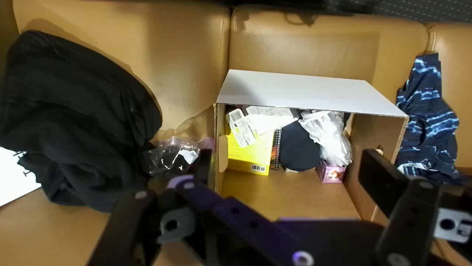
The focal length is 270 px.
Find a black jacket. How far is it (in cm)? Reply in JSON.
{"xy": [73, 115], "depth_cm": 63.6}
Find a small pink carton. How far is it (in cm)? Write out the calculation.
Pixel: (330, 173)
Opposite edges: (327, 183), (332, 165)
Size in pixels = sqrt((332 - 327)**2 + (183 - 165)**2) = 19 px
Actual size ~ 5.7 cm
Depth = focal length * actual size / size in pixels = 270 * 5.7 / 19 = 81.0 cm
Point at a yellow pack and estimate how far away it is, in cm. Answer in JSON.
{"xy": [253, 152], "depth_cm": 81.5}
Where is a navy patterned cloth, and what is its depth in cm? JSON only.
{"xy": [427, 129], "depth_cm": 80.9}
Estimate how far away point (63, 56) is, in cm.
68.2
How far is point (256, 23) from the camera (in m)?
0.765
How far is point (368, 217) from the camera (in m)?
0.663
